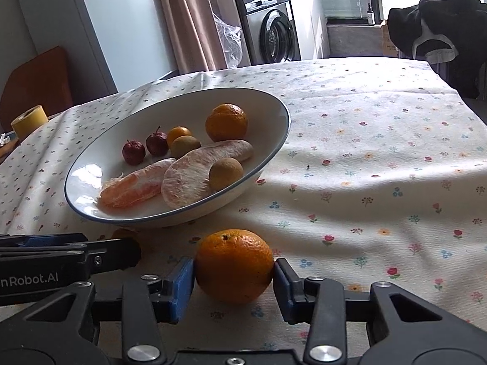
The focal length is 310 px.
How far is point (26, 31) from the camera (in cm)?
105.4
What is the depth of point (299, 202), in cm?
21.5
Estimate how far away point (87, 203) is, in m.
0.23
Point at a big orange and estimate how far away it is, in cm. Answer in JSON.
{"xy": [234, 265], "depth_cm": 13.1}
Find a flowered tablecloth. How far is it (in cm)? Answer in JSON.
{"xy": [372, 173], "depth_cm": 21.9}
